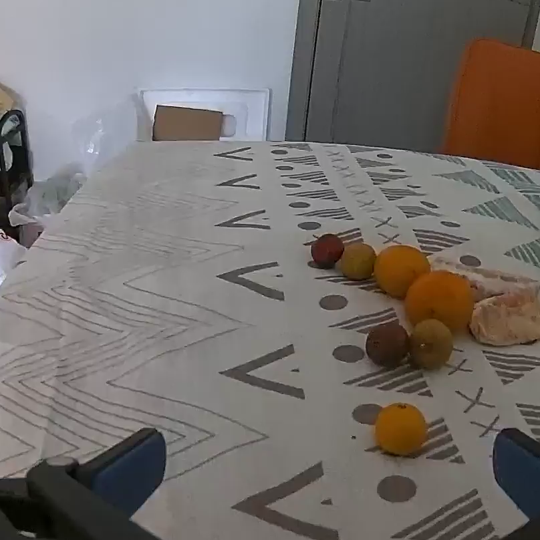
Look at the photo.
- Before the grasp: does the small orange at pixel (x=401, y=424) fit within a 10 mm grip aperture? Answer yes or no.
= no
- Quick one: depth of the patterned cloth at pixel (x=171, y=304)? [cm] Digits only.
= 30
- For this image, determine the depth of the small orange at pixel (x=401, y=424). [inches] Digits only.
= 9
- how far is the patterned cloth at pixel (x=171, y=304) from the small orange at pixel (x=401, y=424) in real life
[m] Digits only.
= 0.16
